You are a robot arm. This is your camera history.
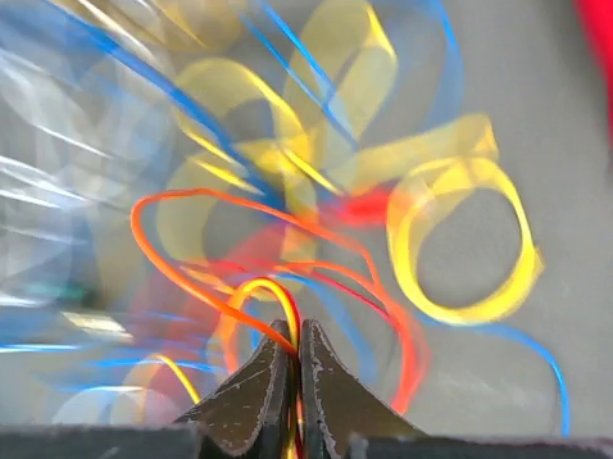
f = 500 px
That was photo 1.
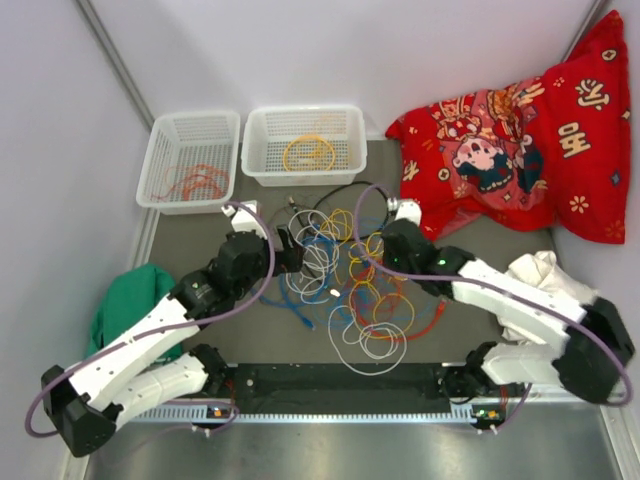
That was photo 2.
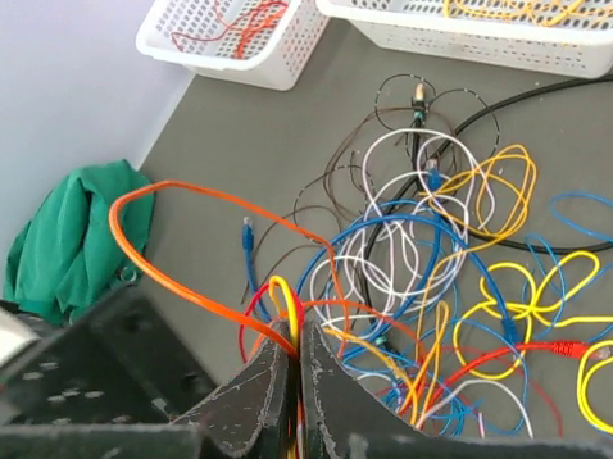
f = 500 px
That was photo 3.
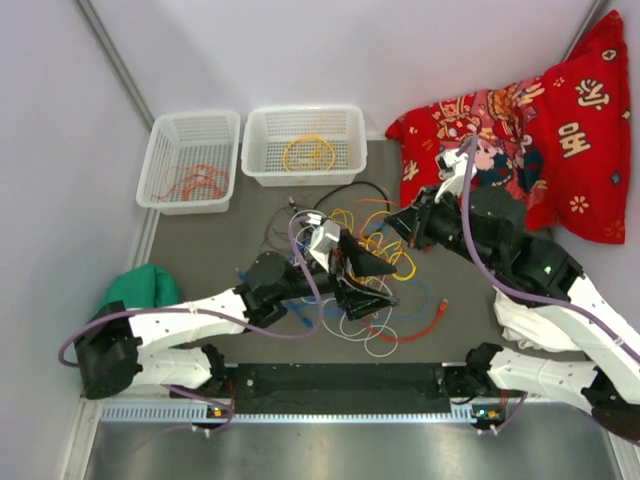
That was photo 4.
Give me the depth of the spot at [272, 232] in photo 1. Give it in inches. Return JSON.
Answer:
{"result_in": 10.5}
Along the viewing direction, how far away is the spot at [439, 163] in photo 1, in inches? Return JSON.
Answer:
{"result_in": 10.1}
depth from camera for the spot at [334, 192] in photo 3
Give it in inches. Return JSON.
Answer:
{"result_in": 23.8}
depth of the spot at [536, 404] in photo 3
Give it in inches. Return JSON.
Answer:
{"result_in": 16.5}
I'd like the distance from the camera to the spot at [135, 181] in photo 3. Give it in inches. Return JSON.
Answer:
{"result_in": 28.3}
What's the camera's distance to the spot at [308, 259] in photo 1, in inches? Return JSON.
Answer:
{"result_in": 10.4}
